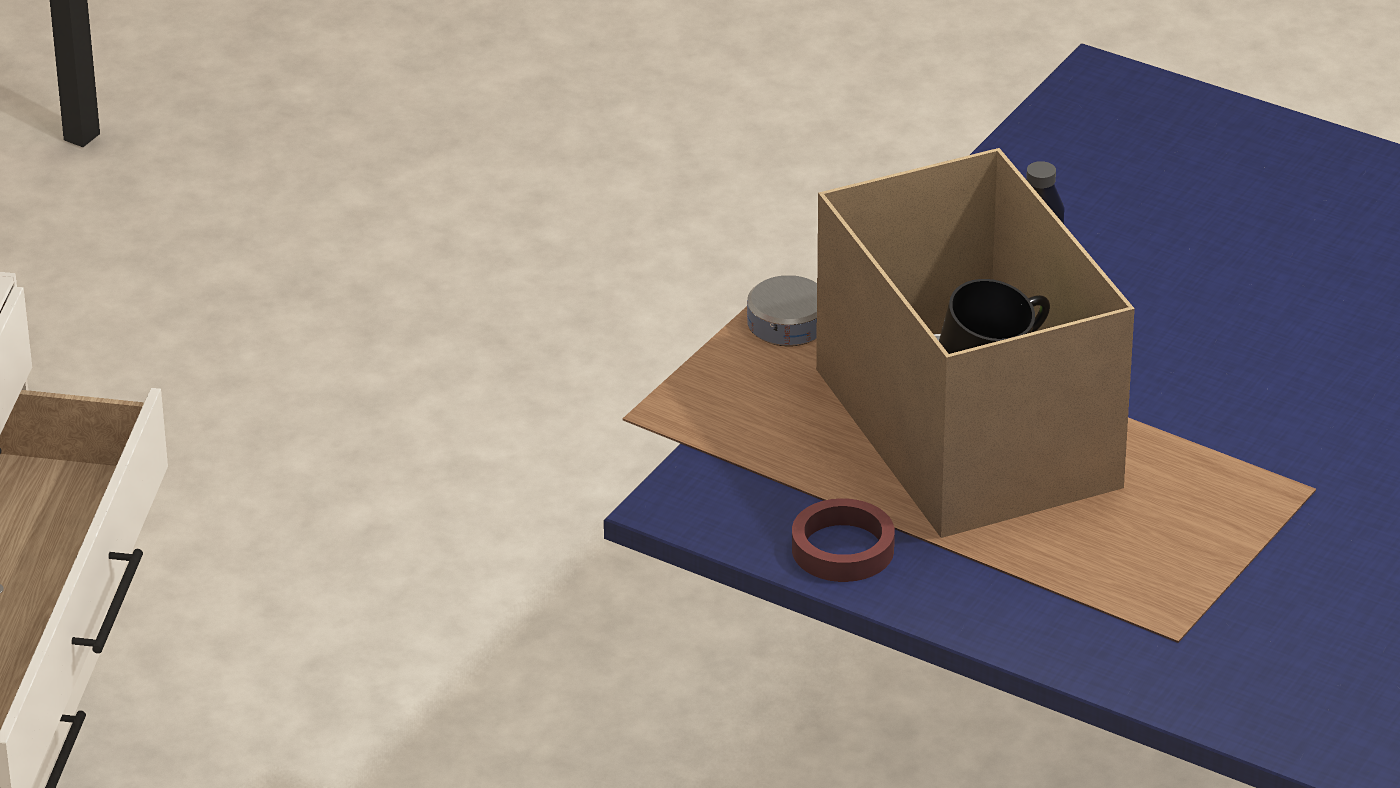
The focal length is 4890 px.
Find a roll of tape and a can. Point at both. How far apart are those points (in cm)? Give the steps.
Roll of tape: pixel (836, 562), depth ≈ 472.0 cm
Can: pixel (783, 310), depth ≈ 502.6 cm
Difference in the image plane ≈ 25.3 cm
Depth difference = 502.6 − 472.0 = 30.6 cm
Total distance = √(difference in the image plane² + depth difference²) = √(25.3² + 30.6²) = 39.7 cm
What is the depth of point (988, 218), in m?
4.97
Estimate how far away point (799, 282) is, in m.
5.07
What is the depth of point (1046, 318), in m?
4.91
